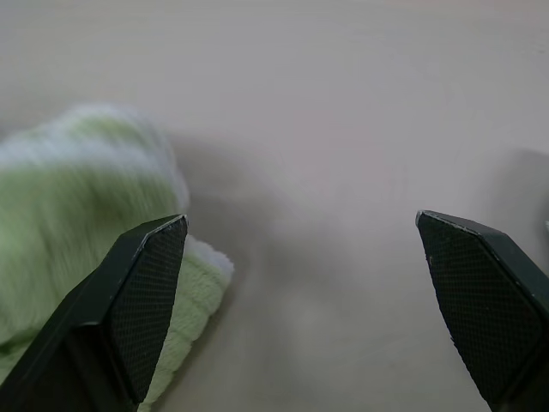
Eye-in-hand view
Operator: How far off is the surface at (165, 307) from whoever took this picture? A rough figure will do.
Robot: About 0.08 m from the camera.
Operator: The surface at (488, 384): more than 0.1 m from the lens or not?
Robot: No
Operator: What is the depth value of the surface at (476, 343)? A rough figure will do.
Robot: I'd estimate 0.07 m.
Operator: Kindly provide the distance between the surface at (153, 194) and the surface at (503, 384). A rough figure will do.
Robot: Around 0.10 m, point to point.
